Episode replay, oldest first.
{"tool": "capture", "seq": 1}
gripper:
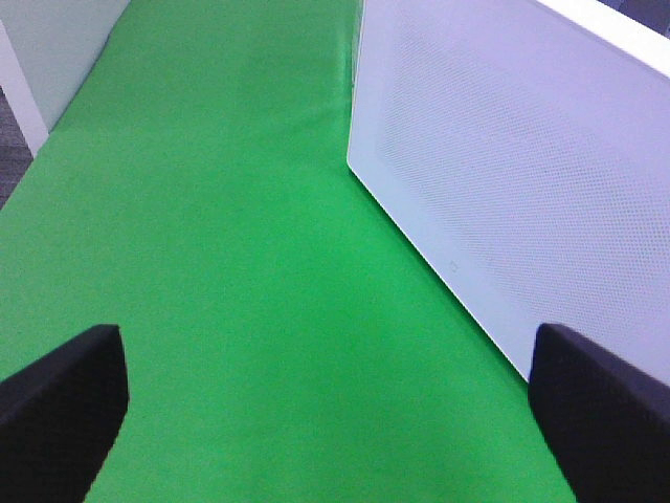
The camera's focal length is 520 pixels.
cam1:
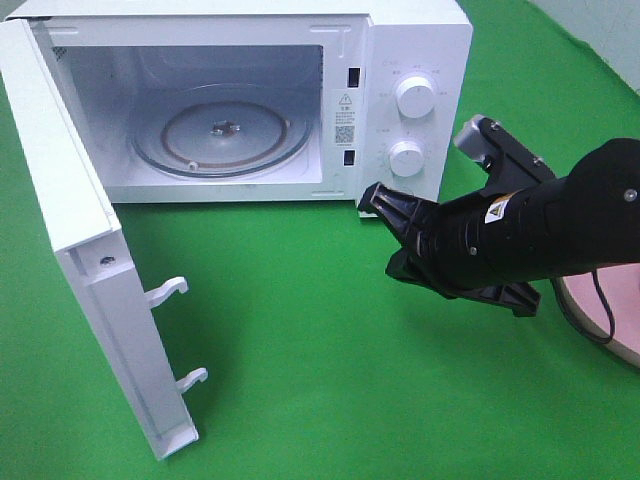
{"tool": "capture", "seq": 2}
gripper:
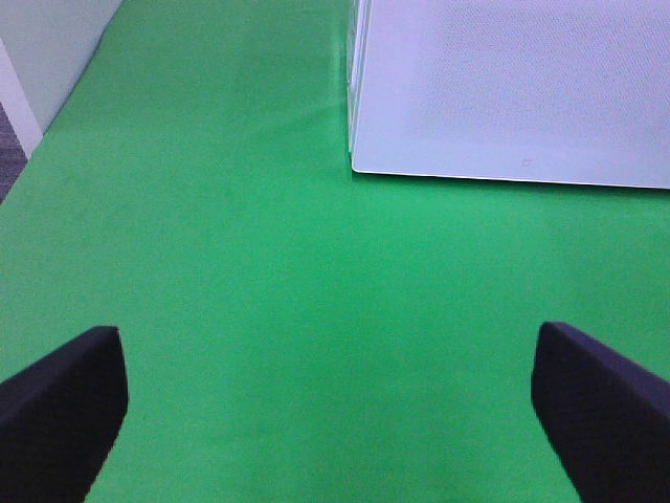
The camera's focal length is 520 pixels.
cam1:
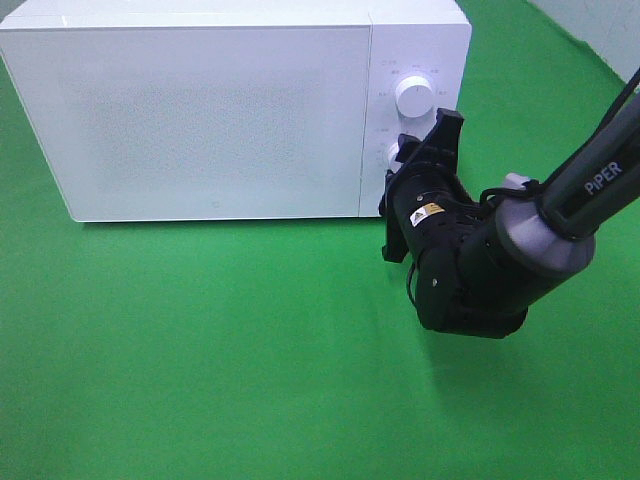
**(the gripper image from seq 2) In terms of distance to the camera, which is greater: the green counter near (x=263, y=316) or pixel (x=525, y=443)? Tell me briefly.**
The green counter near (x=263, y=316) is more distant.

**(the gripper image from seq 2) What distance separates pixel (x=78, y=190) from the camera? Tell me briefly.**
It's about 20.1 in away.

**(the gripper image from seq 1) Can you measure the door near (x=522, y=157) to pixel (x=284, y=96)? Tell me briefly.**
Close to 13.6 in.

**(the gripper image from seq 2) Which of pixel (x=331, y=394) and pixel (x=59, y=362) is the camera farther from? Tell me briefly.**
The more distant is pixel (x=331, y=394).

